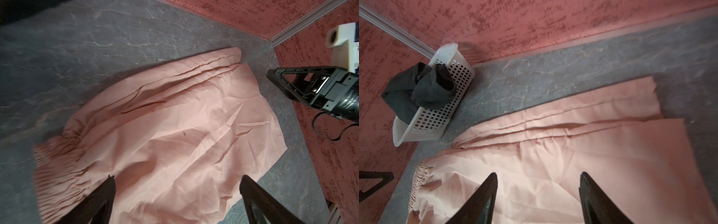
Find the depth of pixel 106,62.
23 cm
What's the depth to pixel 42,22?
20 cm
What distance is pixel 261,189 from the camera at?
8 cm
Relative to the camera, is pixel 211,192 nearer than pixel 126,15? Yes or no?
yes
Which is closer to where the photo was taken from, the waistband seen at 58,166 or pixel 237,76?
the waistband seen at 58,166
Is pixel 184,134 less than 40 cm away from where the picture was taken? Yes or no?
yes
How far is it from the waistband seen at 58,166 over to pixel 261,189?
19 cm
